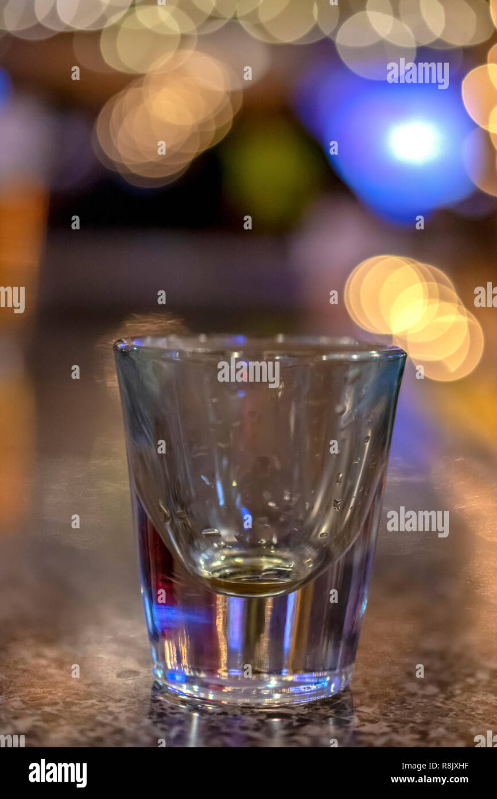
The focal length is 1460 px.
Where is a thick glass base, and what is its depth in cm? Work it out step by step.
Location: (256, 688)
Edges: (159, 690), (347, 684)
Size in pixels = sqrt((347 - 159)**2 + (690 - 684)**2) = 188 px
True size ~ 3.1 cm
Distance from the camera = focal length * true size / size in pixels = 1460 * 3.1 / 188 = 24.1 cm
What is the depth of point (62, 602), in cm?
27.8
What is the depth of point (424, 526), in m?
0.321
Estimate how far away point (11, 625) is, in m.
0.266
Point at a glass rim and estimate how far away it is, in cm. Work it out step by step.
Location: (263, 345)
Edges: (114, 343), (406, 352)
Size in pixels = sqrt((406 - 114)**2 + (352 - 343)**2) = 292 px
True size ~ 5.5 cm
Distance from the camera = focal length * true size / size in pixels = 1460 * 5.5 / 292 = 27.5 cm
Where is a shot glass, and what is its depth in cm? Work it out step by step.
Location: (255, 505)
Edges: (251, 703), (261, 339)
Size in pixels = sqrt((261 - 251)**2 + (703 - 339)**2) = 364 px
True size ~ 6.0 cm
Distance from the camera = focal length * true size / size in pixels = 1460 * 6.0 / 364 = 24.1 cm
